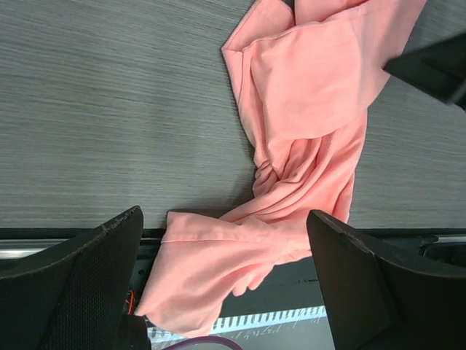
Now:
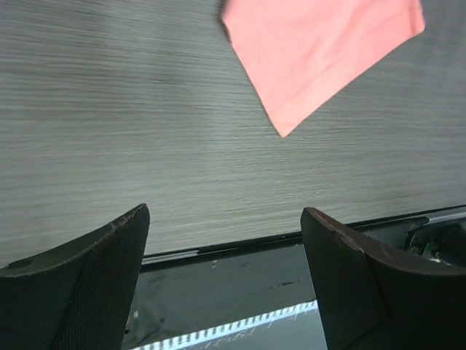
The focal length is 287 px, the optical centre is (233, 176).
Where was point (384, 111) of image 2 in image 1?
[394, 130]
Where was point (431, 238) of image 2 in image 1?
[442, 256]
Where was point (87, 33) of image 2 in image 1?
[191, 48]
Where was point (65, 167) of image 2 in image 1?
[157, 141]
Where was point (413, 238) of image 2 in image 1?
[425, 253]
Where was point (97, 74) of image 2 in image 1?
[192, 76]
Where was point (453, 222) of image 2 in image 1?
[461, 243]
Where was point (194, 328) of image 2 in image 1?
[228, 313]
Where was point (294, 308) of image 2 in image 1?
[318, 309]
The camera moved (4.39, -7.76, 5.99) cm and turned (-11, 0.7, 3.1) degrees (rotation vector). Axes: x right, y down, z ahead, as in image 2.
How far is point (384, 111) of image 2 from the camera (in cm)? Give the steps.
In image 1: (394, 130)
Lens distortion: small
Without the rotation = (394, 130) rotated by (11, -0.7, -3.1) degrees = (394, 62)
Shift in y = 62 - 111 = -49 px
Pixels from centre = 62 - 176 = -114 px
Depth = (focal length · move down - pixels from centre · move ahead) / shift = (287 · (-7.76) - (-114) · 5.99) / (-49) = (-2227.12 - (-682.86)) / (-49) = -1544.26 / (-49) = 31.5 cm
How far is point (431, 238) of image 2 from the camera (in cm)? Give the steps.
In image 1: (442, 256)
Lens distortion: small
Without the rotation = (442, 256) rotated by (11, -0.7, -3.1) degrees = (433, 188)
Shift in y = 188 - 238 = -50 px
Pixels from centre = 188 - 176 = 12 px
Depth = (focal length · move down - pixels from centre · move ahead) / shift = (287 · (-7.76) - 12 · 5.99) / (-50) = (-2227.12 - 71.88) / (-50) = -2299 / (-50) = 46.0 cm
